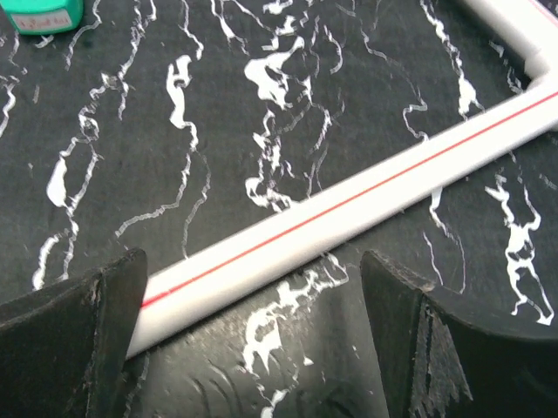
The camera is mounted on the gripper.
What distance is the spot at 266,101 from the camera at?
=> 22.0 cm
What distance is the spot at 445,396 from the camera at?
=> 7.9 cm
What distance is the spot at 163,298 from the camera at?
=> 14.7 cm
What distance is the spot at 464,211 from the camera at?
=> 20.4 cm
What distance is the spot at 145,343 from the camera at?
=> 14.9 cm
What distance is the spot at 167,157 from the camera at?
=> 19.8 cm
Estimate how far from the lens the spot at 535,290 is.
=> 19.0 cm
